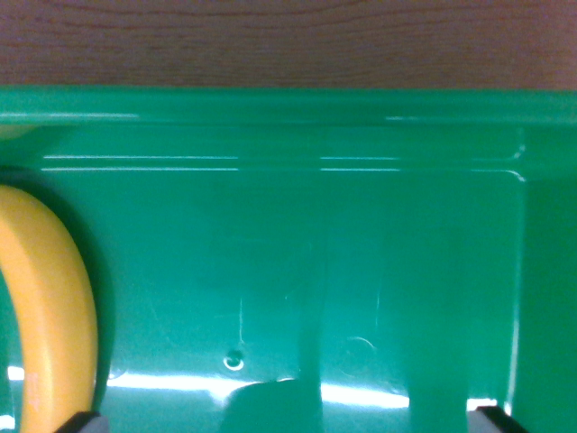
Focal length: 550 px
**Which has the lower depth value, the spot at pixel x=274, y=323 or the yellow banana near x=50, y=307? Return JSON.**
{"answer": "yellow banana near x=50, y=307"}

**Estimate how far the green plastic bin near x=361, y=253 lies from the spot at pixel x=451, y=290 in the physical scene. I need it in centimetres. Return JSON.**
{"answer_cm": 5.9}

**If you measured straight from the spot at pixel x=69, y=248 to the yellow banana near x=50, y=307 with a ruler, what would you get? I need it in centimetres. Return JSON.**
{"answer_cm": 3.5}

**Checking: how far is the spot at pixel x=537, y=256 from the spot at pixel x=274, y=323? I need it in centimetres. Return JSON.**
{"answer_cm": 15.7}

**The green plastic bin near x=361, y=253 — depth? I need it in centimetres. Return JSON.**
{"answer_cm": 32.9}

